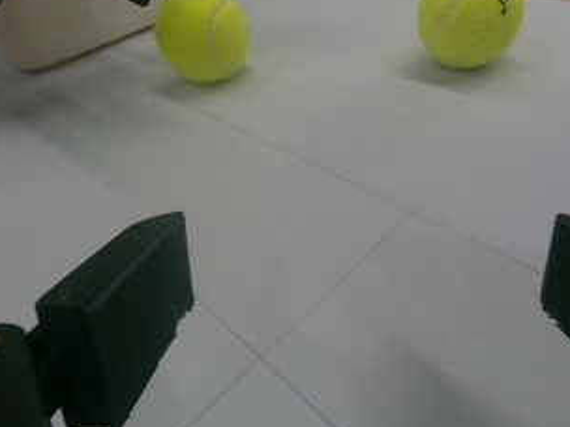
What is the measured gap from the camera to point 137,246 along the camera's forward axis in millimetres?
77

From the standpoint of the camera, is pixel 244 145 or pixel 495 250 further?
pixel 244 145

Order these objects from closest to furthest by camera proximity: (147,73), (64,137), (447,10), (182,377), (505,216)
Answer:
(182,377), (505,216), (447,10), (64,137), (147,73)

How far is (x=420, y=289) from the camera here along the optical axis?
0.153 meters

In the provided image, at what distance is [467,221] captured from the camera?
0.567 feet

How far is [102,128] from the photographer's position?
298 millimetres

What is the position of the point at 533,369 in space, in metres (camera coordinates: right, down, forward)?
(0.079, 0.050, 0.122)

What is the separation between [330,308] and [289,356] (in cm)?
2.4

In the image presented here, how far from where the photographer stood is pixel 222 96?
303 mm

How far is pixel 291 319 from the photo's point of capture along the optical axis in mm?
156

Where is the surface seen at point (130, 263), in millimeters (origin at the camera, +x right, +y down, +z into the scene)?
(-26, 8, 71)

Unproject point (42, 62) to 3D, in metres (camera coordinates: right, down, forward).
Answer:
(-0.216, -0.136, 0.388)

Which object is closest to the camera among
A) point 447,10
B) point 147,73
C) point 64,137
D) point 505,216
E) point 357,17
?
point 505,216

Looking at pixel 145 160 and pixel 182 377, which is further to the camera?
pixel 145 160

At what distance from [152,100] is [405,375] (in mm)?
271

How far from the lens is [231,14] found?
28.5cm

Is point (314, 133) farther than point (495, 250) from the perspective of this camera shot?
Yes

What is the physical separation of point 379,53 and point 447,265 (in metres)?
0.214

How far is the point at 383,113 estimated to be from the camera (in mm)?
250

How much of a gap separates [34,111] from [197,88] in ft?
0.422

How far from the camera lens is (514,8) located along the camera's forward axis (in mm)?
232

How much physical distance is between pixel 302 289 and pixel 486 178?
0.347ft

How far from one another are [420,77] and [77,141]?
238mm
